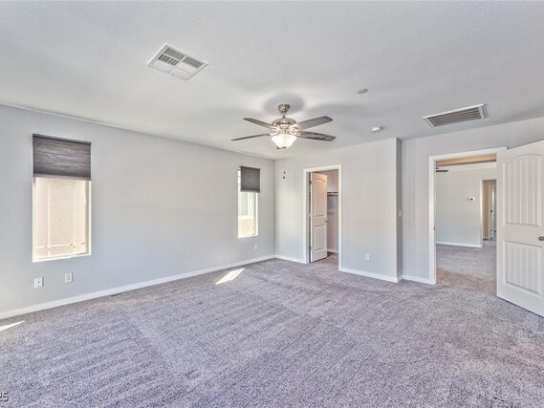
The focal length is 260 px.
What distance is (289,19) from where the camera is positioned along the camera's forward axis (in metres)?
1.68

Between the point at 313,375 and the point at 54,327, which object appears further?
the point at 54,327

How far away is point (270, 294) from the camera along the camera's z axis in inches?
156

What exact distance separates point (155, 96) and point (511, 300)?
5216mm

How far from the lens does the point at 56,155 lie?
3354 millimetres

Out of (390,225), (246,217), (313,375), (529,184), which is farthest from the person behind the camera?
(246,217)

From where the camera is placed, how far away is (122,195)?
3.98 m

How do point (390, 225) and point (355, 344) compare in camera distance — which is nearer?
point (355, 344)

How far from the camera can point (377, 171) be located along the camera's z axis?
4.94m

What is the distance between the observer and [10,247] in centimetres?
304

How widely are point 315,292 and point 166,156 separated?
3363 millimetres

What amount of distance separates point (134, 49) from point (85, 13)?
0.39 m

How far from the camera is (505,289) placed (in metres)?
3.83

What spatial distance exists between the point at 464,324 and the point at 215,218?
13.6 feet

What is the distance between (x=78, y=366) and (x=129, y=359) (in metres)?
0.39

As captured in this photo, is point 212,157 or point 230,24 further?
point 212,157

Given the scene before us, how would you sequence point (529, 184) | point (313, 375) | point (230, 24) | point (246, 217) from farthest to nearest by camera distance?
point (246, 217) → point (529, 184) → point (313, 375) → point (230, 24)

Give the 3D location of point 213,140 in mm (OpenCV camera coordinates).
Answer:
(-1071, -1147, 4731)

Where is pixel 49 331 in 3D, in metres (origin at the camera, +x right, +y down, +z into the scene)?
(-2.41, 1.37, 2.73)

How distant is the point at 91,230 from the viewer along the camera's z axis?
367 centimetres

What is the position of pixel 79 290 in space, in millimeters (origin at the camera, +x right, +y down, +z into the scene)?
(-2699, 1217, 3562)

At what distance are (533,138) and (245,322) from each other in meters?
4.59

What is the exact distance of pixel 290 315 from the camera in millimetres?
3229
